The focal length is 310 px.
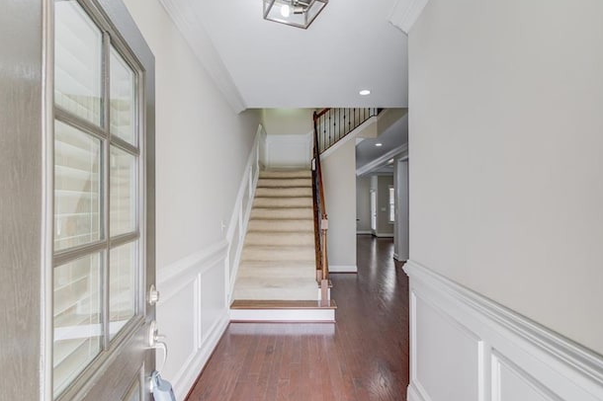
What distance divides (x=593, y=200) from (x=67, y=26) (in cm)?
127

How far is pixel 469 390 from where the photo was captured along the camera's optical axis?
128cm

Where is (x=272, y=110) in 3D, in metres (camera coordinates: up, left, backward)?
(2.09, 0.68, -7.24)

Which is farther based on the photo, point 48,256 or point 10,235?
point 48,256

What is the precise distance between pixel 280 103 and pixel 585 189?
3200 mm

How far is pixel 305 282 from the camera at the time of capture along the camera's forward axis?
150 inches

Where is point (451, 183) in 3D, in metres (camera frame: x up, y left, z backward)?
(0.08, -0.68, -1.43)

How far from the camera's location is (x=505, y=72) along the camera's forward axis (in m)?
1.05

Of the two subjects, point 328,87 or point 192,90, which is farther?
point 328,87

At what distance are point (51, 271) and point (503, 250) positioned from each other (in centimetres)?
124

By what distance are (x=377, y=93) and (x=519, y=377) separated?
2846 mm

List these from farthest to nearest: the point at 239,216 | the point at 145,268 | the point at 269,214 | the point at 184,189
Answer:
the point at 269,214 > the point at 239,216 > the point at 184,189 > the point at 145,268

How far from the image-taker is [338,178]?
5.79m

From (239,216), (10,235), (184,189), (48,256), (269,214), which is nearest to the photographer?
(10,235)

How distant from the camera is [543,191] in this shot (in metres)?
0.88

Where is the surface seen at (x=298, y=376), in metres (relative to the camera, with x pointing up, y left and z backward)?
(-1.34, 0.03, -2.37)

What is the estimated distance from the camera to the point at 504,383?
1054 millimetres

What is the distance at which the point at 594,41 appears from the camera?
0.73 m

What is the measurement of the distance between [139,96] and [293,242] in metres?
3.69

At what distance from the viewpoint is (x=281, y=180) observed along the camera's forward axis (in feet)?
20.2

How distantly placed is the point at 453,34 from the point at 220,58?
5.83 ft

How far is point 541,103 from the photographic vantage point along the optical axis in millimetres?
891

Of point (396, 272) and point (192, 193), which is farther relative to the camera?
point (396, 272)
